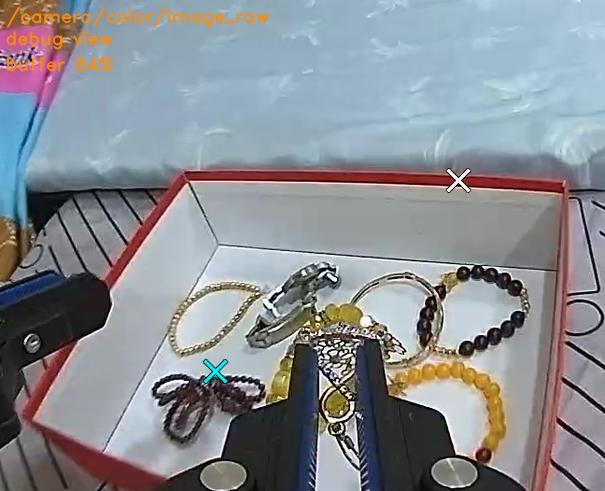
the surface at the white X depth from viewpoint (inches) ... 11.3
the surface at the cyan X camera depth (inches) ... 12.6
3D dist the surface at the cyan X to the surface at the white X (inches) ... 6.7
